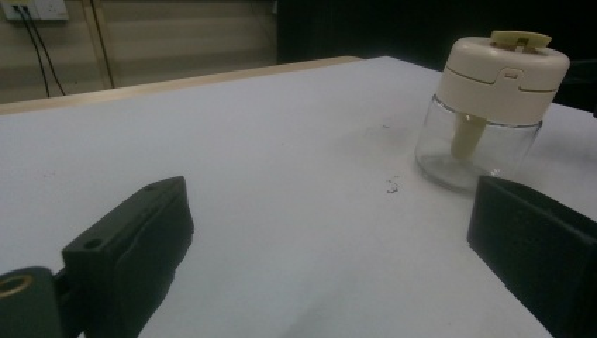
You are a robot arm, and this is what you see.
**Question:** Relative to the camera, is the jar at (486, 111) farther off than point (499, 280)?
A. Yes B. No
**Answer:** A

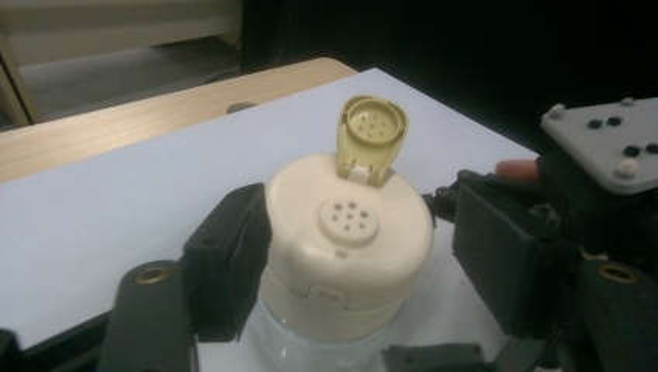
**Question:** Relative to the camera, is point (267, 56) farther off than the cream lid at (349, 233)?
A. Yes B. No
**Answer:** A

